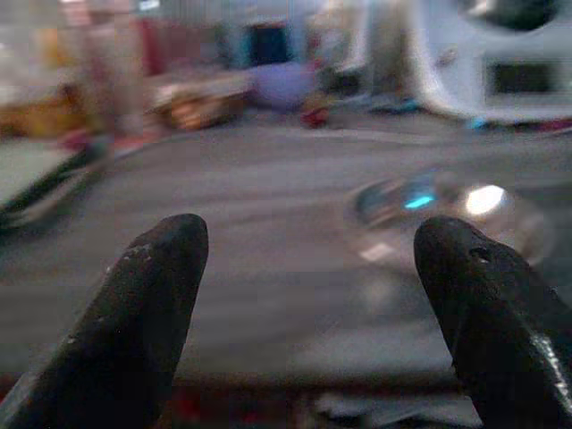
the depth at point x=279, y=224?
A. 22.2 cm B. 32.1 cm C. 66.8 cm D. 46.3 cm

B

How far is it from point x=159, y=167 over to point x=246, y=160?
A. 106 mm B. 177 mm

A

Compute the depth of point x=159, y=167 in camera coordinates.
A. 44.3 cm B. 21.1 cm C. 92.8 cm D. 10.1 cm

A

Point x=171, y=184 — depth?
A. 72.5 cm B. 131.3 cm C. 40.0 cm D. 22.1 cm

C

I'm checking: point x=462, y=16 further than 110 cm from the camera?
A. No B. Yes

A

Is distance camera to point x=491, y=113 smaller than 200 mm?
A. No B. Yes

A

